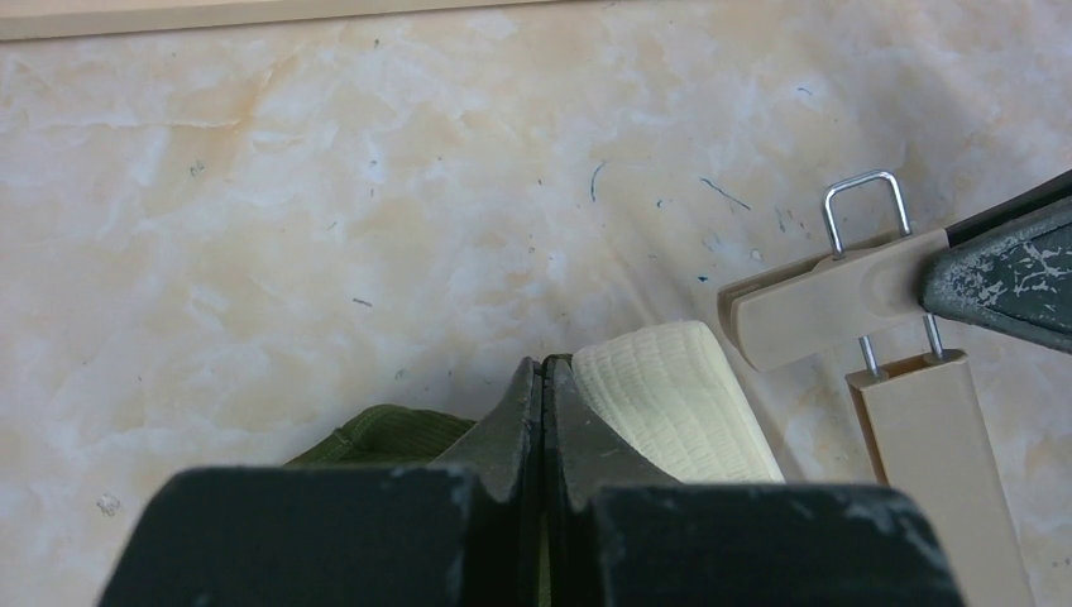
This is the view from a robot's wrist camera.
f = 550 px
In the real world, how wide is the beige clip seen at (821, 302) in cm? Just the number.
2.2

Tell me how long the beige clip seen at (821, 302) is, end to end. (Unit: cm) Just the number.
5.0

What depth would a depth sensor at the camera report for the beige clip seen at (821, 302) in cm? Just the number.
13.6

